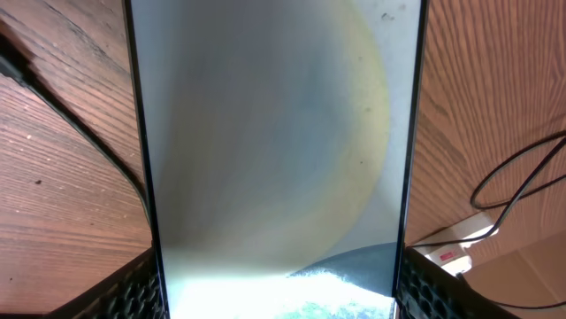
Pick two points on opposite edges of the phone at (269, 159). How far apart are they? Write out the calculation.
Real span ≈ 6.6 cm
Endpoints: (143, 159), (411, 159)
Apparent span = 411 − 143 = 268 px
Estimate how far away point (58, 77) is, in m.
0.142
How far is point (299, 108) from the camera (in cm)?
6.6
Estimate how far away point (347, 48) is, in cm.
6.1
